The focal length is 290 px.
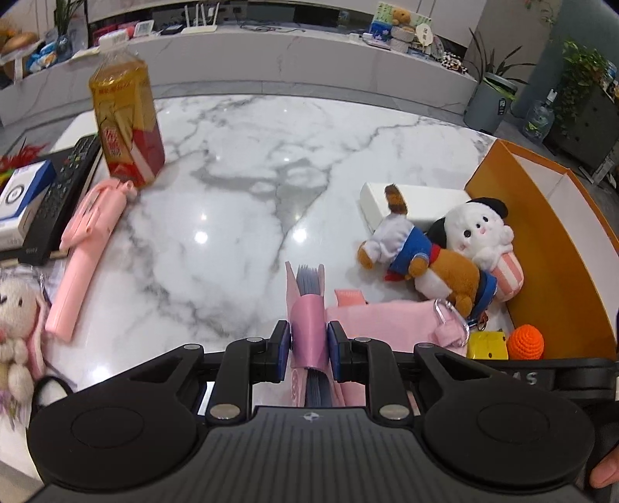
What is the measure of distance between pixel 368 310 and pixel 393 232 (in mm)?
75

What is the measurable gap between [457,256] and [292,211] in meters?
0.176

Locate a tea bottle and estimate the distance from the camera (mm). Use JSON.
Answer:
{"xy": [126, 120], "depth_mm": 222}

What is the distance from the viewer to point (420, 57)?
1447 mm

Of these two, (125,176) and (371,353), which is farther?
(125,176)

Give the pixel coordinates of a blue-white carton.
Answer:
[19, 193]

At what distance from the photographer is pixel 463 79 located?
4.873 feet

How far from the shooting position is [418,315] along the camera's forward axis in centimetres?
21.2

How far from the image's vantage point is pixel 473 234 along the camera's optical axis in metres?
0.245

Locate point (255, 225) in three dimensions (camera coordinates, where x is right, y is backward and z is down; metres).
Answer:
(-0.054, -0.290, -0.030)

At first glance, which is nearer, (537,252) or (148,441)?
(148,441)

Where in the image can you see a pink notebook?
(306,286)

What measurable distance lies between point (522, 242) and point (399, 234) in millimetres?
165

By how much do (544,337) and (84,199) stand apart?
0.496 meters

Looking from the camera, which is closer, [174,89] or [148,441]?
[148,441]

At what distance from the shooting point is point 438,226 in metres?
0.271

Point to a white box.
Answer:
[410,197]

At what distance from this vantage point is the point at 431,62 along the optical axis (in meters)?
1.439

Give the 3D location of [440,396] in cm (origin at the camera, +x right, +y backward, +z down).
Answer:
(3.6, -6.4, 3.8)

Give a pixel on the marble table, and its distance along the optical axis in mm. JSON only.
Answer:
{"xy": [240, 201], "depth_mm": 306}

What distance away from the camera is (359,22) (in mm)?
1412

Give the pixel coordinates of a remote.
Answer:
(62, 193)

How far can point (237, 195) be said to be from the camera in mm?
310
